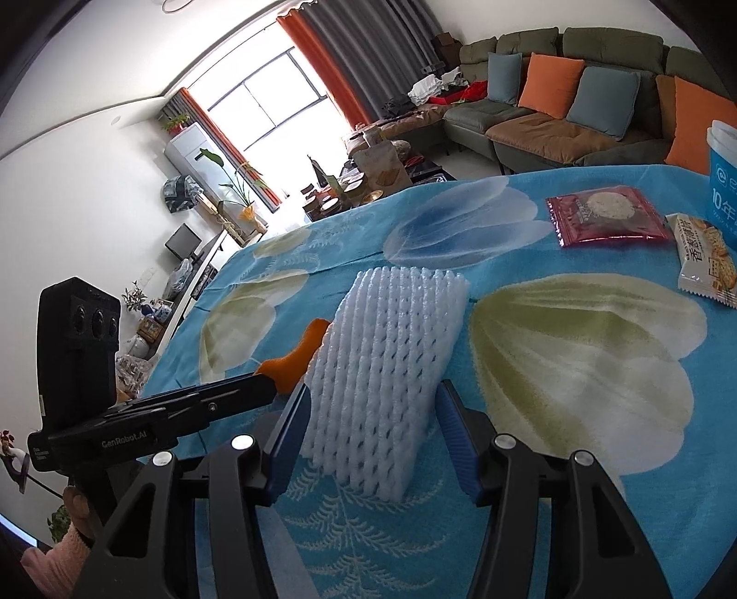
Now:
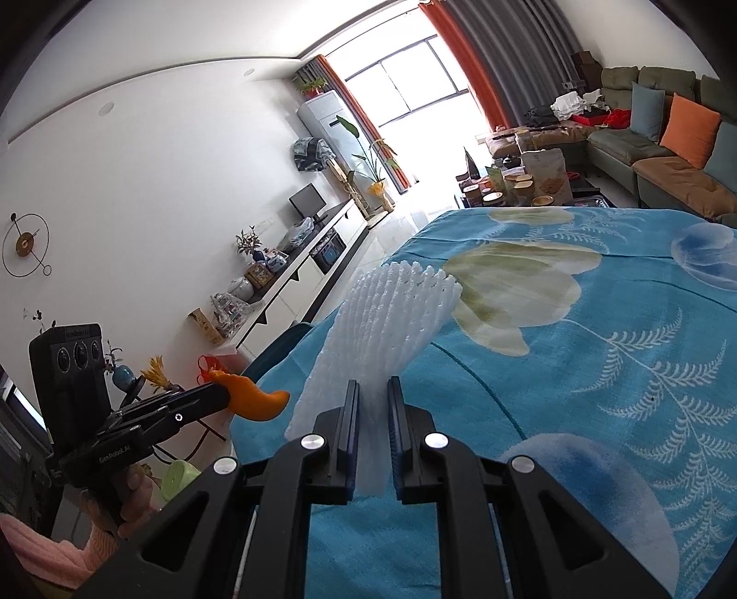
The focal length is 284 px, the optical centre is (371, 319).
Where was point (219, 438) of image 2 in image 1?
hidden
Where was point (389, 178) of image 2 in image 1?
[259, 199]
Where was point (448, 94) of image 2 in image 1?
[311, 102]
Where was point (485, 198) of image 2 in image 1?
[323, 207]
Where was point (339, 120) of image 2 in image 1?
[203, 153]
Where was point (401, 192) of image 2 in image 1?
[273, 211]
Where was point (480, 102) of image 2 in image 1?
[339, 104]
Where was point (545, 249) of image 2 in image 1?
[270, 282]
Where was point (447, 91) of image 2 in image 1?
[309, 99]
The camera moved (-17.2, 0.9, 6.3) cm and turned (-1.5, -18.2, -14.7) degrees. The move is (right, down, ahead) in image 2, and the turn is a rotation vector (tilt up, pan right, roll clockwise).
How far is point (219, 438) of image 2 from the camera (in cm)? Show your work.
Same point in image 1: hidden, so can't triangulate
Estimated depth ≈ 151.3 cm
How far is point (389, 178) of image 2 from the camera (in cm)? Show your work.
Same point in image 1: (259, 199)
Lens distortion: too large to triangulate
Estimated depth ≈ 326.0 cm
